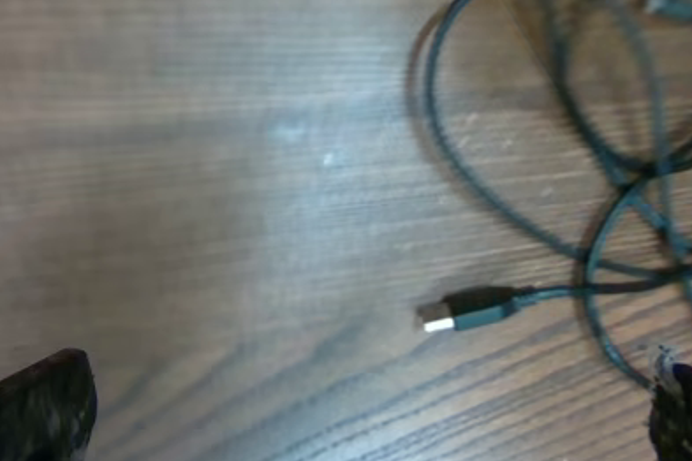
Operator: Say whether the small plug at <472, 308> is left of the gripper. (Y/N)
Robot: N
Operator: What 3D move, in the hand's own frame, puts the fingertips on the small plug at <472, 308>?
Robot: right 4.0 cm, then down 8.6 cm, then forward 12.9 cm
